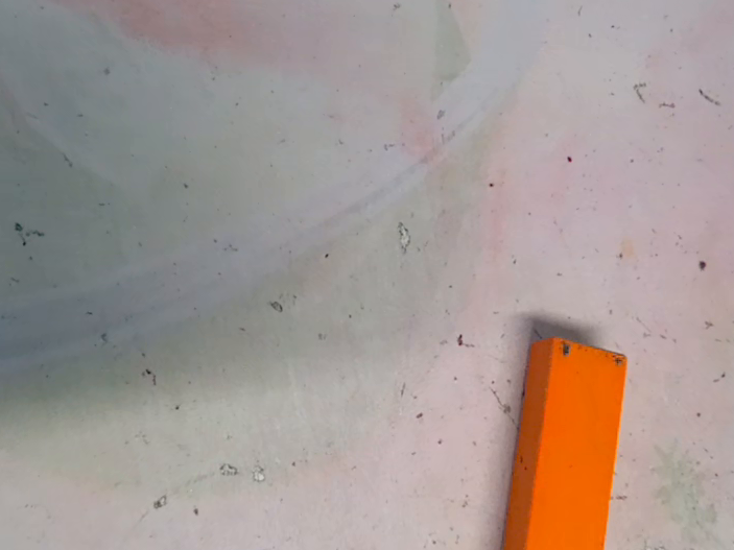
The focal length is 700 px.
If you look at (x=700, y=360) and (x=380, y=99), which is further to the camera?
(x=700, y=360)

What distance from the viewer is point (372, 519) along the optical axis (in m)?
0.207

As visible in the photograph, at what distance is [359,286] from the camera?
0.220 m

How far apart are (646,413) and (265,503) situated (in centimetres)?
13.7

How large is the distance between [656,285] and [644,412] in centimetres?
4.3

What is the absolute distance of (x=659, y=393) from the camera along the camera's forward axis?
248 millimetres

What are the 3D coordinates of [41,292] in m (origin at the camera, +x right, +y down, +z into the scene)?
(-0.090, 0.006, 0.191)

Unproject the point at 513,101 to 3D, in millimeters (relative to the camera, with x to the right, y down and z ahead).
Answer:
(49, -52, 248)

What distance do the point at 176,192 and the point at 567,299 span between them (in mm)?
132

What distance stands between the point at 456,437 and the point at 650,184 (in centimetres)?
11.4

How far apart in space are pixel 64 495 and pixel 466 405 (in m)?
0.122

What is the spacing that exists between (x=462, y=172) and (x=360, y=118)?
0.122ft

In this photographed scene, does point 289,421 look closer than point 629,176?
Yes

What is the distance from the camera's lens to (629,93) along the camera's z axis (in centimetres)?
26.5

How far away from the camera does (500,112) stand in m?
0.246

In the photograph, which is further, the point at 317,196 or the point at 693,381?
the point at 693,381

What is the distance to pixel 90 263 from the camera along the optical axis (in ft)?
0.646

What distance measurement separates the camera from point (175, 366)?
7.81 inches

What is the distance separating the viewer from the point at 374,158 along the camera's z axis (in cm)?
22.8

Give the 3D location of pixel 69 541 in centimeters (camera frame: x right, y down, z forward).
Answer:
(-8.1, 6.8, 18.1)

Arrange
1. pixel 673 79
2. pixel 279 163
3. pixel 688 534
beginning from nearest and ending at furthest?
pixel 279 163 → pixel 688 534 → pixel 673 79

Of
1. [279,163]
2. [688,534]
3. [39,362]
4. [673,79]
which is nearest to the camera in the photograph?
[39,362]

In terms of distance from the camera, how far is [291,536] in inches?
7.86
